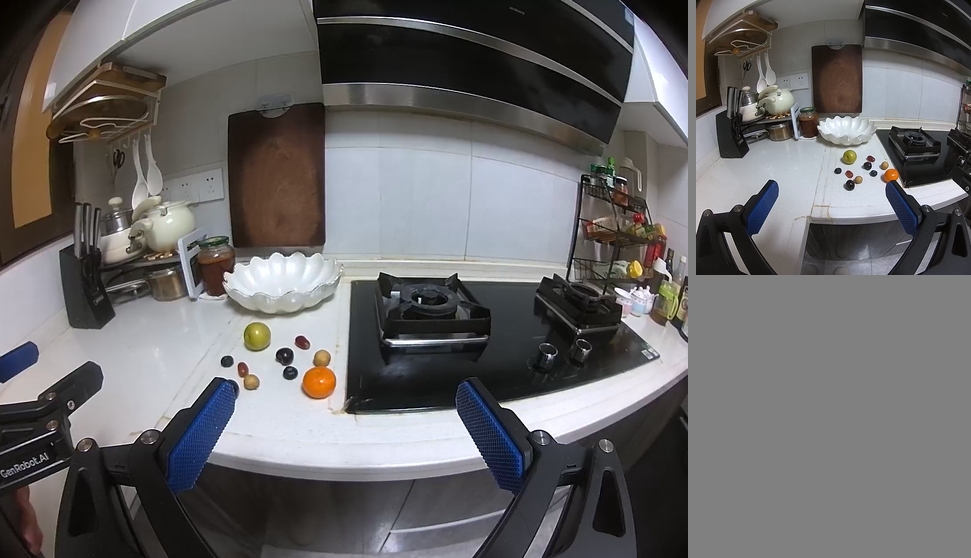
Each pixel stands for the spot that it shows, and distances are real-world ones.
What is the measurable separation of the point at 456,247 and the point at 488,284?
140 millimetres

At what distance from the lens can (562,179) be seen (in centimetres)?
63.1

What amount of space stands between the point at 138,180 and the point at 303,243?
553mm

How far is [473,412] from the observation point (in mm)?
89

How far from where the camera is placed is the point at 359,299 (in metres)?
0.620

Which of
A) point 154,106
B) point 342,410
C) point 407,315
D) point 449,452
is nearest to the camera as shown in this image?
point 449,452

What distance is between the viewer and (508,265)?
0.733 meters

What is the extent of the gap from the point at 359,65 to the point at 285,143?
275 mm

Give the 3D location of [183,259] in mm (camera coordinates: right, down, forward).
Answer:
(-390, -54, 581)

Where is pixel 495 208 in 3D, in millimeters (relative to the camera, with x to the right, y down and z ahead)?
(442, -213, 692)

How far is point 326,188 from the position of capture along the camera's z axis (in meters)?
0.699

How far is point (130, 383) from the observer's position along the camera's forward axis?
33.6 cm

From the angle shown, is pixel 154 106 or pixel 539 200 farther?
pixel 539 200

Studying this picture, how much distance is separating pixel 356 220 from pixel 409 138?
0.272 m

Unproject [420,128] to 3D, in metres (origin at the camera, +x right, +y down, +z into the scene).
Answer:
(0.203, -0.406, 0.626)

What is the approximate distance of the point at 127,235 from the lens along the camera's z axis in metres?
0.584

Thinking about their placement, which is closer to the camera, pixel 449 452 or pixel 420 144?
pixel 449 452

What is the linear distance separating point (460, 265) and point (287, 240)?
0.499 m

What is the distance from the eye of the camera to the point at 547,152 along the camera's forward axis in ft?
1.985

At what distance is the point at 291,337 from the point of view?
0.486 m

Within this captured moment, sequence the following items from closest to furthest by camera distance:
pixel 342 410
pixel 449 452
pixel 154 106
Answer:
pixel 449 452 → pixel 342 410 → pixel 154 106

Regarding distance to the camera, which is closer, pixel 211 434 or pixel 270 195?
pixel 211 434

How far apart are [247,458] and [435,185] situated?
72.9cm
